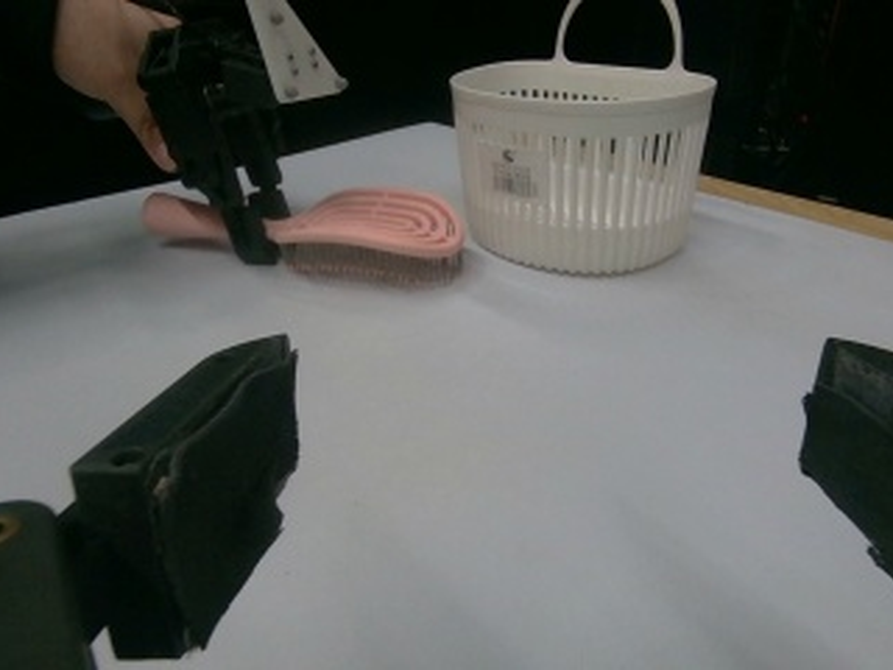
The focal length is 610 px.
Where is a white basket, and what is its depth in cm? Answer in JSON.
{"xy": [581, 132], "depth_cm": 31.1}
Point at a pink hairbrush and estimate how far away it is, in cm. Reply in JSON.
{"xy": [375, 233], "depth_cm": 36.1}
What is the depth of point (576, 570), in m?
0.19
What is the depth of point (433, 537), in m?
0.20
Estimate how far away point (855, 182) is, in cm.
169.6
